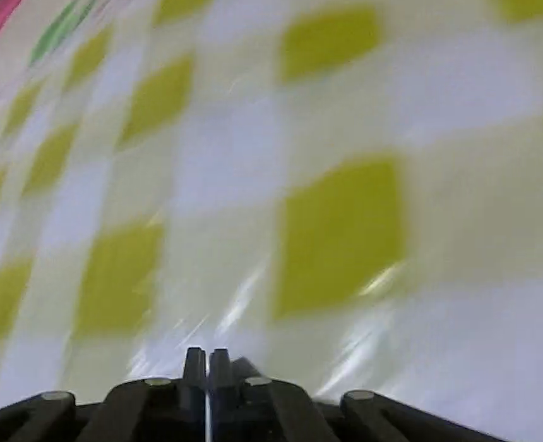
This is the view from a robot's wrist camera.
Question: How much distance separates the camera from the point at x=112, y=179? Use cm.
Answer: About 24.4cm from the camera.

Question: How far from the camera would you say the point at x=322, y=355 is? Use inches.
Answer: About 5.3in from the camera.

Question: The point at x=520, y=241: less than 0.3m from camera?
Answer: Yep

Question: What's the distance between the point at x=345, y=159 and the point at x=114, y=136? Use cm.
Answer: Close to 15.7cm.

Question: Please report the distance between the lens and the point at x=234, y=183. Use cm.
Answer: I'd say 19.2cm.

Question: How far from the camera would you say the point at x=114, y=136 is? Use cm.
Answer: I'd say 26.7cm.

